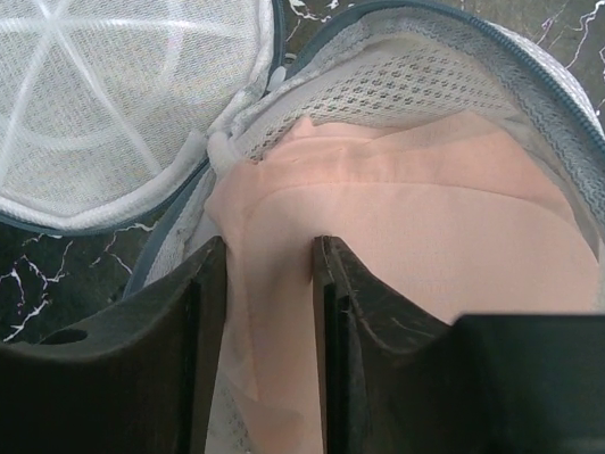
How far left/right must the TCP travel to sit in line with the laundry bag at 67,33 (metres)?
0.075 metres to the left

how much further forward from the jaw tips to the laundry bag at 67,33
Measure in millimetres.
79 millimetres

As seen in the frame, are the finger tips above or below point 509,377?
above

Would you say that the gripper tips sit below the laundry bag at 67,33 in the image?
yes

